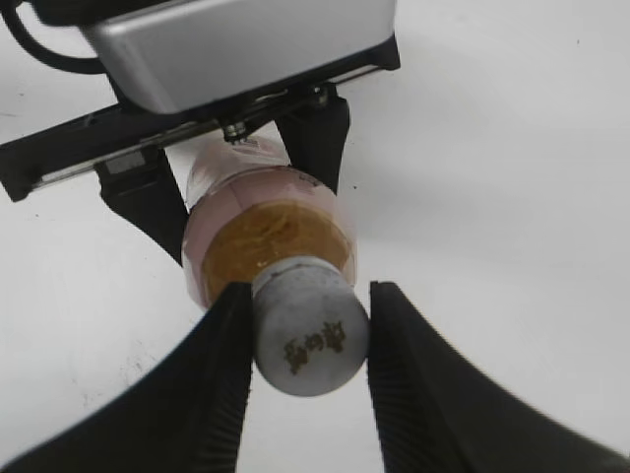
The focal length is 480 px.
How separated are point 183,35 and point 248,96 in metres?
0.07

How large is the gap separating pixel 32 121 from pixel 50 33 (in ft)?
0.17

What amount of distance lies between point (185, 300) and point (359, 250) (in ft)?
0.41

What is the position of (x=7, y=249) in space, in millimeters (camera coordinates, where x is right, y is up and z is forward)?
(-189, -19, 297)

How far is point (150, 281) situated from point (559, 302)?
0.31 meters

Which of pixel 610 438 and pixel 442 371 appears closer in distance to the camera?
pixel 442 371

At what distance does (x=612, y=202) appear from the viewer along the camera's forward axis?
0.38 meters

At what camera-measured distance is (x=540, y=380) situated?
39.3cm

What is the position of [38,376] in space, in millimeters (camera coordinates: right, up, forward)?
(-180, -102, 314)

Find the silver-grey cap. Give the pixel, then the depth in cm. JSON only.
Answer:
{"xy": [310, 339], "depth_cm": 10.3}

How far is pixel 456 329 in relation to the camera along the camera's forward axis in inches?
14.50

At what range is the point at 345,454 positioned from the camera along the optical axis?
370 mm

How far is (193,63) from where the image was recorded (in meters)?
0.10

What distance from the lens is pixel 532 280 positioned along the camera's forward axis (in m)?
0.37

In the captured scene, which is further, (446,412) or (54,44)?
(54,44)

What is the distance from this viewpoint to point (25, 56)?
11.02 inches

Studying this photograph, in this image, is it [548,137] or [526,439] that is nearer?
[526,439]

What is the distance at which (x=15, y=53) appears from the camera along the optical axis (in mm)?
279
